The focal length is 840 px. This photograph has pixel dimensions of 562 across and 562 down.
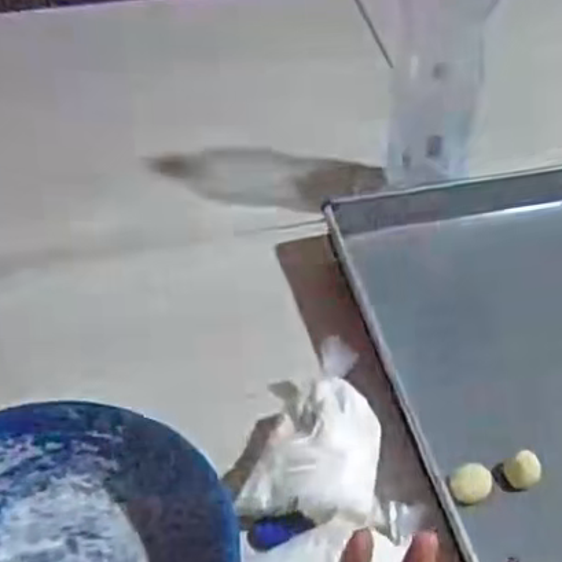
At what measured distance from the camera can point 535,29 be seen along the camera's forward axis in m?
1.15

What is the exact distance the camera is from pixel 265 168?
0.89 m

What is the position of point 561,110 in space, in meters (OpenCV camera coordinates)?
(0.383, -0.229, 1.138)

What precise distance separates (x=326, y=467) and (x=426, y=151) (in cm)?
34.6

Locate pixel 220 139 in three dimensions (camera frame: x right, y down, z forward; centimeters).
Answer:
(-5.6, -13.8, 88.3)

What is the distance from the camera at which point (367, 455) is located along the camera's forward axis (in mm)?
648

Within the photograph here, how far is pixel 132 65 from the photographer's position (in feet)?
2.79

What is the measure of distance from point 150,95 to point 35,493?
40.3 centimetres

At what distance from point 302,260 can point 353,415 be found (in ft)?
0.68

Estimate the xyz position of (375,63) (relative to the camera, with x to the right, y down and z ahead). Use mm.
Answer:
(98, -212, 863)

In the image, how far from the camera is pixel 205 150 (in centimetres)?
88.3

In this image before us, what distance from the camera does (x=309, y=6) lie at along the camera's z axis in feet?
2.79

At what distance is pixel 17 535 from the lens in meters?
0.64

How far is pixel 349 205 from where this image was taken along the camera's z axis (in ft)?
2.72

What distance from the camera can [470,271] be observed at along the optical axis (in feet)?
2.56
